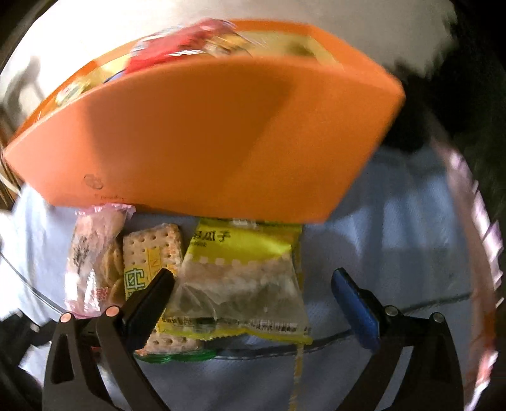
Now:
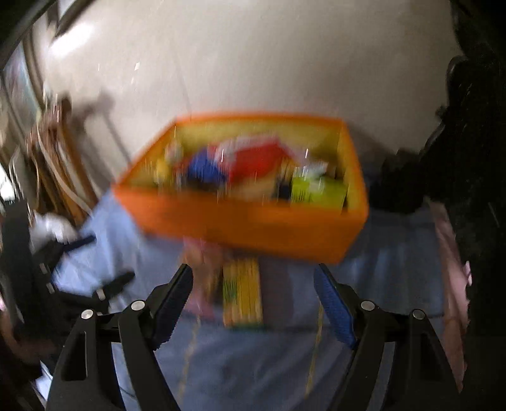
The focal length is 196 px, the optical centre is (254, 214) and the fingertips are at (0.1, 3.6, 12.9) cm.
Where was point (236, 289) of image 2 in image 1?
[144, 281]
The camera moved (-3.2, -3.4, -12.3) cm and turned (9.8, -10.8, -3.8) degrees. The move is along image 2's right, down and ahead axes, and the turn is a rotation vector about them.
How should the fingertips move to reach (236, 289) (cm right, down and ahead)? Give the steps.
In image 1: (144, 281)
Lens distortion: too large to triangulate
Estimated depth ≈ 24.4 cm
Right of the camera ≈ -2.3 cm
Down from the camera ≈ 9.9 cm
Offset = (right, down, depth) - fingertips = (-2.3, 9.9, 24.4) - (0.1, 3.6, 12.9) = (-2.4, 6.3, 11.5) cm
Would closing now pinch that exact spot? no
